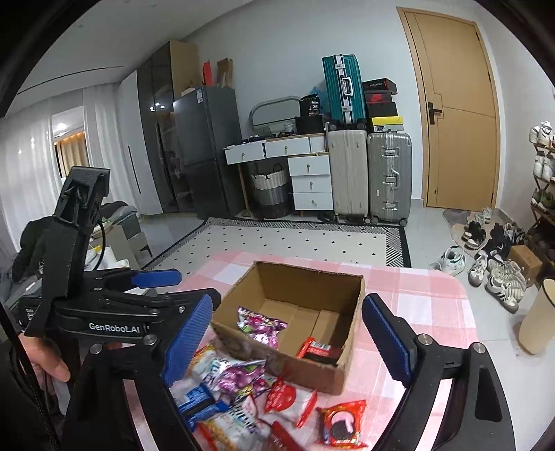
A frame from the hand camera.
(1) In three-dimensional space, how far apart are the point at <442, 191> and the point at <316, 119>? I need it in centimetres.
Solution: 171.9
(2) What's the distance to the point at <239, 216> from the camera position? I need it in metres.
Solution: 2.708
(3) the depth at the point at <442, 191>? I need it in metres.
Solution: 2.039
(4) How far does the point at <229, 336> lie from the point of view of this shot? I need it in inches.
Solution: 11.6
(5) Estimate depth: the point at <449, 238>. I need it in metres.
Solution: 1.559
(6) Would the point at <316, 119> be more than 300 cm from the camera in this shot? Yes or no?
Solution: no
